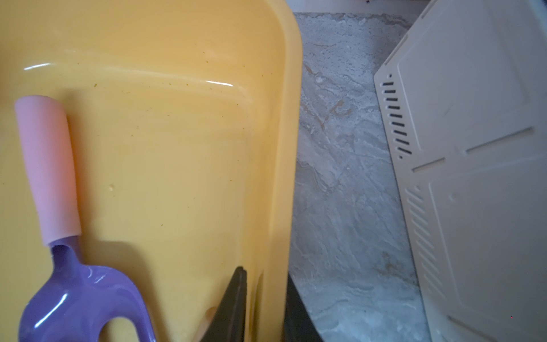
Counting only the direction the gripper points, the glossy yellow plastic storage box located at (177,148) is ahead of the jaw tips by 0.064 metres.
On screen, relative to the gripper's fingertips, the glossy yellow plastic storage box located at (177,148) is higher.
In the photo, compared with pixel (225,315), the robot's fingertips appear higher.
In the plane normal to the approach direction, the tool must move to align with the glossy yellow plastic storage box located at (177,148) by 0.061 metres left and 0.039 metres up.
